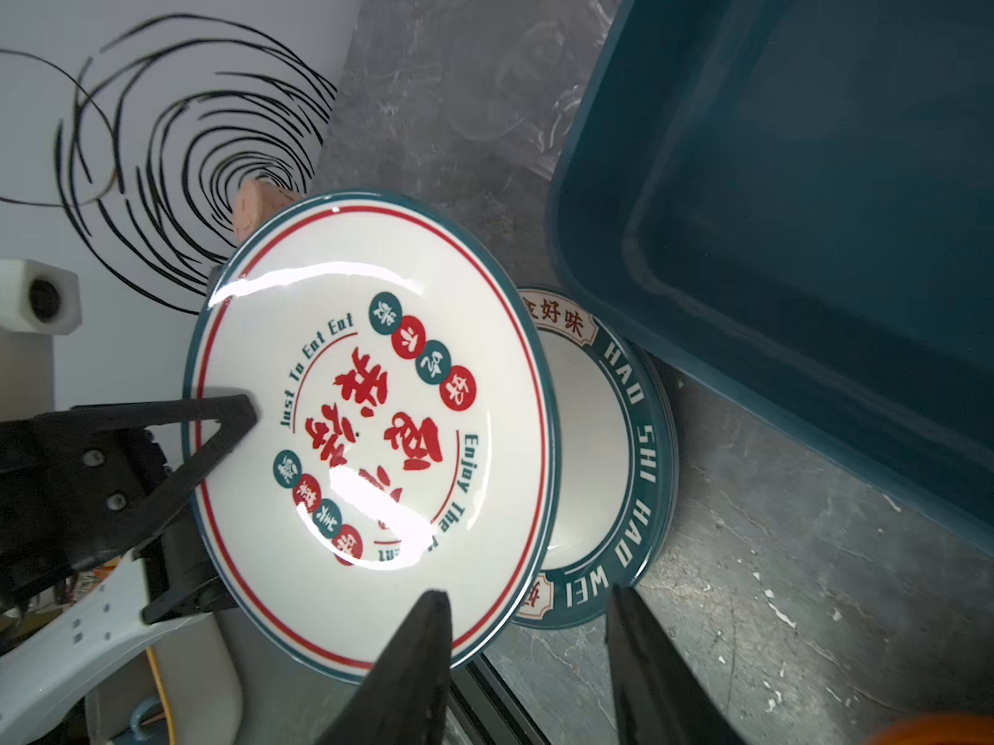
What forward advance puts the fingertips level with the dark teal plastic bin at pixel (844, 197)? 14.6 centimeters
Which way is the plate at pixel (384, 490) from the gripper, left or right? left
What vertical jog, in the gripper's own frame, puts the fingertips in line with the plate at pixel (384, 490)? 4.5 centimeters down
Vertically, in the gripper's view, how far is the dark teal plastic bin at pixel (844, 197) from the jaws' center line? 6.7 centimeters up
